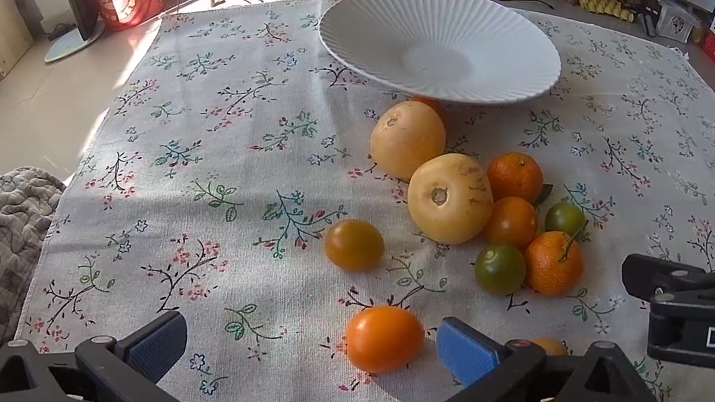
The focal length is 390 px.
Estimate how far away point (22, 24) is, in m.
1.24
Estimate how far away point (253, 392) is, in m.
0.18
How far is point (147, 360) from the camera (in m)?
0.11
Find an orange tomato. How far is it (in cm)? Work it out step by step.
Location: (385, 339)
Edges: (382, 305), (388, 372)
Size in the image = √((388 − 382)² + (372 − 305)²) = 67 px
Physical size ≈ 3.2 cm
Depth = focal length × physical size / size in the image = 390 × 3.2 / 67 = 18.6 cm
